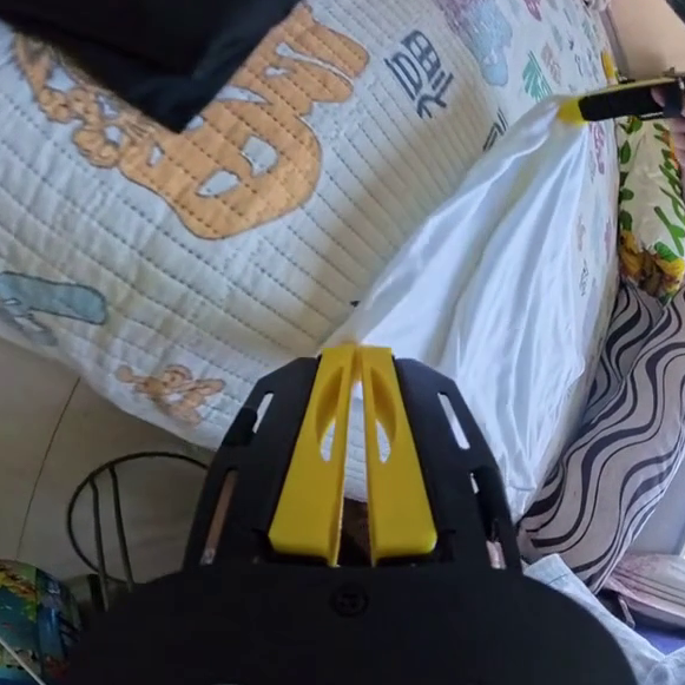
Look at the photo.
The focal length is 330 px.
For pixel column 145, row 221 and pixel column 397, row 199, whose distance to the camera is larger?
pixel column 397, row 199
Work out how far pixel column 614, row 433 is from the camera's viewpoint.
77.3 cm
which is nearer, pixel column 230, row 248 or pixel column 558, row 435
pixel column 230, row 248
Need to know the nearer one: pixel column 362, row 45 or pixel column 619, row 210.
pixel column 362, row 45
